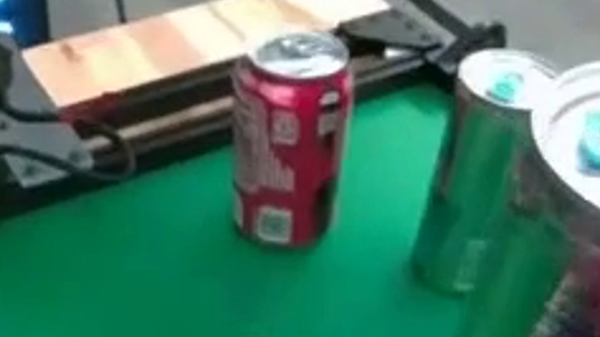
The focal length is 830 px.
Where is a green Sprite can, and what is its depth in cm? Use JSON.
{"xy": [505, 77], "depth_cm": 40.9}
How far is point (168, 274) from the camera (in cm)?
48.9
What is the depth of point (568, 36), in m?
2.185
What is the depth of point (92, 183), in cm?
53.6
